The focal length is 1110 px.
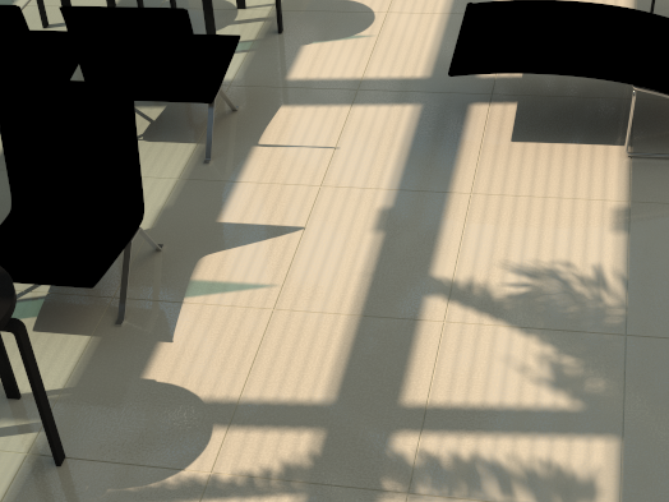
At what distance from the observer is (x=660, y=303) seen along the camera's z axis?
5309 mm

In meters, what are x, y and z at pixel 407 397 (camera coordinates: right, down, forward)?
(0.32, 0.63, 4.84)

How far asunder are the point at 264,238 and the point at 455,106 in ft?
5.58

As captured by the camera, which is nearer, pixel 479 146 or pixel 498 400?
pixel 498 400

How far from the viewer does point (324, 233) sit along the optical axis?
5964mm

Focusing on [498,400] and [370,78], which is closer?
[498,400]

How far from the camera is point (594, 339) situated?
5.11m

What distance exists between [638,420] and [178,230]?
2659 millimetres

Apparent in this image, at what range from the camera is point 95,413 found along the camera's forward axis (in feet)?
15.9

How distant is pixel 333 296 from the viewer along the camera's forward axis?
5.49m

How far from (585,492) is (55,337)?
259 centimetres

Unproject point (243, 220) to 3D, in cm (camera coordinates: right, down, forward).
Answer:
(-49, -15, 611)

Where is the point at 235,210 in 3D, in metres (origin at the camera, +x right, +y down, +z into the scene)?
(-0.53, -0.21, 6.20)

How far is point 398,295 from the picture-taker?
5471mm

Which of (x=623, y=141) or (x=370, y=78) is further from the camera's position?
(x=370, y=78)

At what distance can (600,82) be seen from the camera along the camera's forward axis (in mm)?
7174

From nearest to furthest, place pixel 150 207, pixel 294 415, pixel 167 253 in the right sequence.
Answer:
1. pixel 294 415
2. pixel 167 253
3. pixel 150 207

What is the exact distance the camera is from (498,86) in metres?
7.21

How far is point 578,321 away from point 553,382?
462 mm

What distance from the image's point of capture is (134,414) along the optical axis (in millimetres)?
4840

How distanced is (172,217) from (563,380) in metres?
2.38

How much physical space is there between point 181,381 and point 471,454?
1.37 meters

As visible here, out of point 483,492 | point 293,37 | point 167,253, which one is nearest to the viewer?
point 483,492
